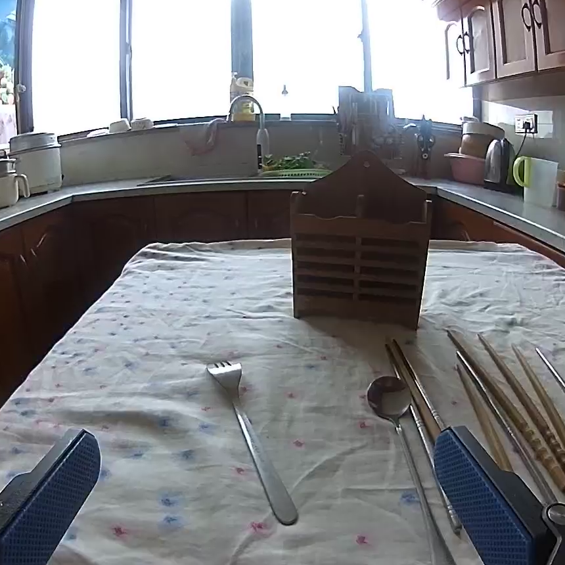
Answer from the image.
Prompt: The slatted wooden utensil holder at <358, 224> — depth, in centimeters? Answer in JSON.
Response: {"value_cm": 39.3}

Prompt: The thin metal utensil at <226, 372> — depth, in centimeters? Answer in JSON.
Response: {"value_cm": 32.6}

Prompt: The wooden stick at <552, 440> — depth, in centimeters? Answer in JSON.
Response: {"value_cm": 23.2}

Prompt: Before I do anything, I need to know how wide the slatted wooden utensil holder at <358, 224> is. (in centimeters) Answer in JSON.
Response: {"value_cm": 14.2}

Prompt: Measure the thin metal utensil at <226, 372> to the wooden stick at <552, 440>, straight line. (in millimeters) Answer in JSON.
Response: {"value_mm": 263}

